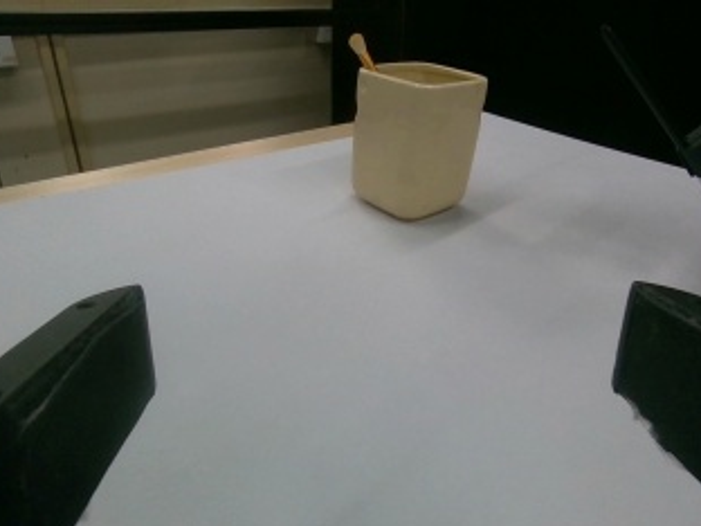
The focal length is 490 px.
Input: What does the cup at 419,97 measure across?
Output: ~9.7 centimeters
